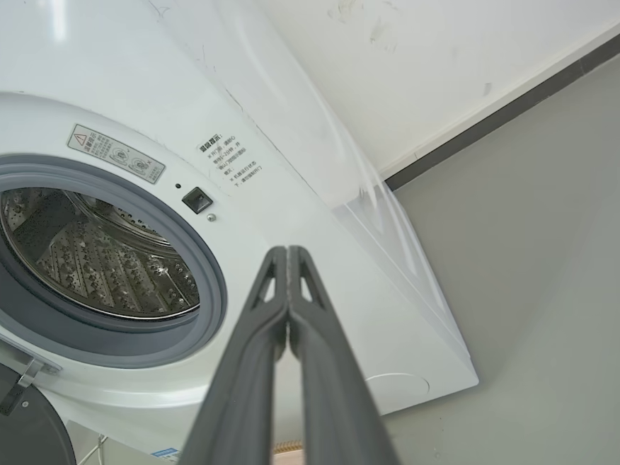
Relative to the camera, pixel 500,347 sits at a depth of 22.1 inches.
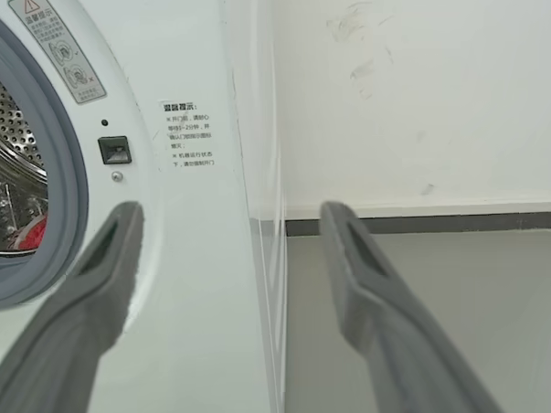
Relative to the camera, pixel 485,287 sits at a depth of 35.2 inches.
